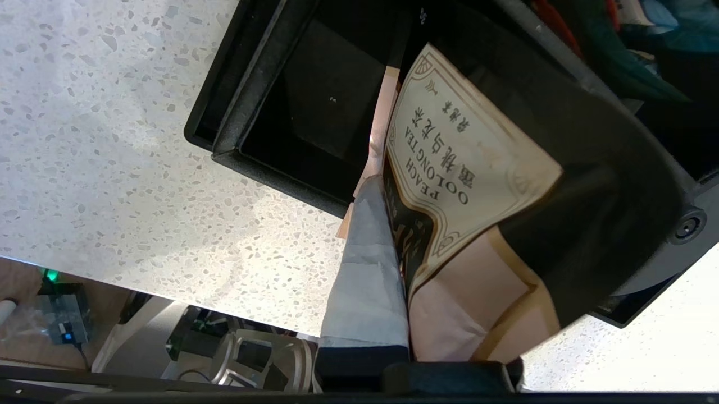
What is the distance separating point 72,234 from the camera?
183mm

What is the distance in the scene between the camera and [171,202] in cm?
18.6

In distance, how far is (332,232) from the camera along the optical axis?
0.714ft

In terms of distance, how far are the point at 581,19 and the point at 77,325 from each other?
1472 millimetres

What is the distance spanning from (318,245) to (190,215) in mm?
72

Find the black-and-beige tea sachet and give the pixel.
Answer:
[460,163]

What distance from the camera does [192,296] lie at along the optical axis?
0.216 metres

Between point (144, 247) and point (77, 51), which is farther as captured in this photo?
point (144, 247)

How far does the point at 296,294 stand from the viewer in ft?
0.768

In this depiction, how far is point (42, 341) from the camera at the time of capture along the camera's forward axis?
1.124 metres

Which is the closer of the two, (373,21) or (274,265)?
(373,21)

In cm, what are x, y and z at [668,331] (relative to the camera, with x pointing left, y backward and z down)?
(-30.2, -36.3, 11.9)

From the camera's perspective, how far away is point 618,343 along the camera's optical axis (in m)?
0.354

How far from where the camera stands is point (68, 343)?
1.146 m

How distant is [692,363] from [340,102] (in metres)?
0.491

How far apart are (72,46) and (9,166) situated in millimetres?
63

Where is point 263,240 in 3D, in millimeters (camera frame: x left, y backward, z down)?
(57, -210, 17)
